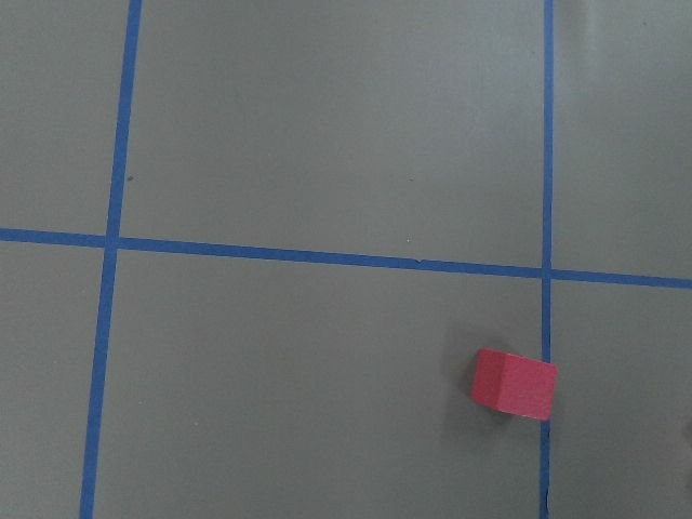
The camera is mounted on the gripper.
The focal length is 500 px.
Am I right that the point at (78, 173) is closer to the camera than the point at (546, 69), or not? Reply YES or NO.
YES

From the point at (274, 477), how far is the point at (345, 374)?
10.5 cm

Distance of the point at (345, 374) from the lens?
44.8 cm

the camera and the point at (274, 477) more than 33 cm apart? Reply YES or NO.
YES

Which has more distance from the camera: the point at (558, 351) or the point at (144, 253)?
The point at (558, 351)

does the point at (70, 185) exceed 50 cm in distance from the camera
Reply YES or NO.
NO

